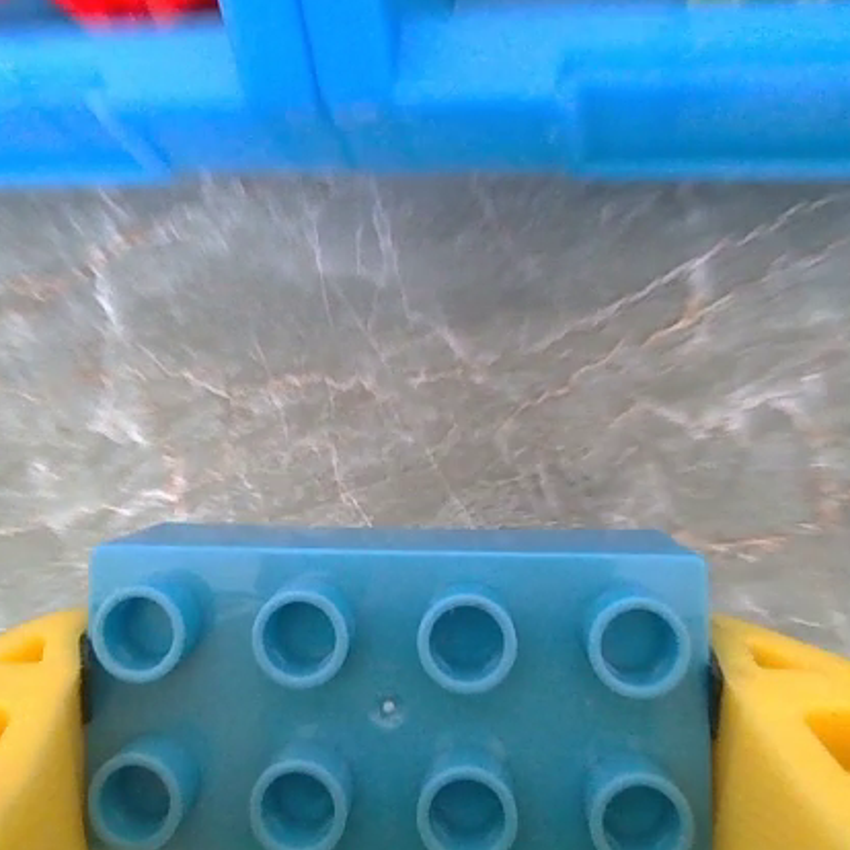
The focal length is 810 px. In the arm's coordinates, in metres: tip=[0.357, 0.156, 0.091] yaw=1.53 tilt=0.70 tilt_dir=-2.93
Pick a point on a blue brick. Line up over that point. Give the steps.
Blue brick: pixel (311, 692)
Where the gripper would land: (412, 660)
Error right in the image ≈ -0.007 m
Error up in the image ≈ -0.001 m
Image right, in the arm's axes = (cos(yaw), sin(yaw)) = (cos(1.53), sin(1.53)) = (0.041, 0.999)
Image up, in the arm's axes = (-sin(yaw), cos(yaw)) = (-0.999, 0.041)
Move = error right * image right + error up * image up = -0.007 * (0.041, 0.999) + (-0.001) * (-0.999, 0.041) = (0.001, -0.007) m
Target = tip + move = (0.357, 0.156) + (0.001, -0.007) = (0.358, 0.149) m
Length of the move = sqrt(0.001^2 + (-0.007)^2) = 0.007 m
Lined up to begin with (within 0.02 m)? 0.007 < 0.02, so yes
